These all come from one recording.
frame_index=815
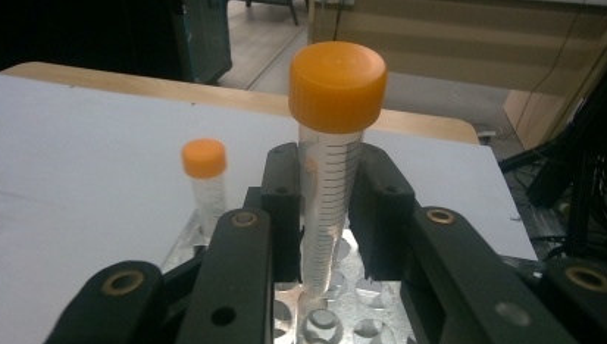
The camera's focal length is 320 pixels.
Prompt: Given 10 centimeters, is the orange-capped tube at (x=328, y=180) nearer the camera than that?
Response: Yes

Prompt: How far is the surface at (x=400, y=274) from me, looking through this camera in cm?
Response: 8 centimeters

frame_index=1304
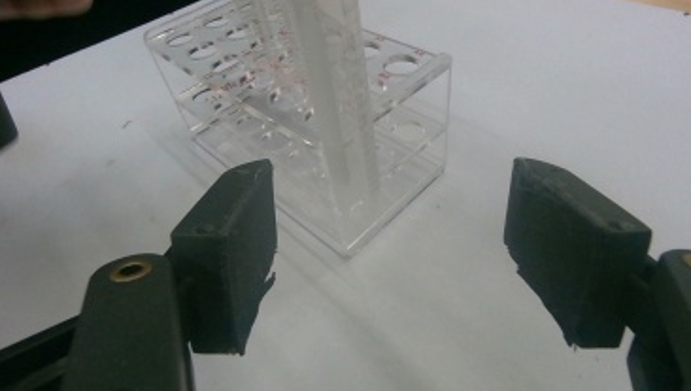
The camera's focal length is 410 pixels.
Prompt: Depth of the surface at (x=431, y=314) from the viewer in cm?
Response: 18 centimeters

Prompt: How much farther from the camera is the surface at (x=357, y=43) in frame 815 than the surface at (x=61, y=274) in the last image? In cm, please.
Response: 125 centimeters

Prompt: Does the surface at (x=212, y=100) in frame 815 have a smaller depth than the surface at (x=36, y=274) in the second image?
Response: No

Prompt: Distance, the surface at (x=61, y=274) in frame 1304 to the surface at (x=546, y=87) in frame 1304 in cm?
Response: 31 centimeters

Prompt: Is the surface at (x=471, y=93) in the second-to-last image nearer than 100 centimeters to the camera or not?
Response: No

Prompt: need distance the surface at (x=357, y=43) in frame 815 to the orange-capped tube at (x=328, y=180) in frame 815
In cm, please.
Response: 153 centimeters

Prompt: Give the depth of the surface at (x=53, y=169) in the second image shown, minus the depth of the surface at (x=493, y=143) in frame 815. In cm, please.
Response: -140 centimeters

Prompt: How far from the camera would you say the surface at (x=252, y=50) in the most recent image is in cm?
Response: 22 centimeters

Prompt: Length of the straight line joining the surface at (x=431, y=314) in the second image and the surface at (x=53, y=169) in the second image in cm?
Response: 26 centimeters

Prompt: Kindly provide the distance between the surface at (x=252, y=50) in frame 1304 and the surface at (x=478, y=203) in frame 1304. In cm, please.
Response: 14 centimeters

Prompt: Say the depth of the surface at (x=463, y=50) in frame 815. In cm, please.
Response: 138 centimeters

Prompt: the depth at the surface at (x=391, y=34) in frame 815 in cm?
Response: 141 centimeters

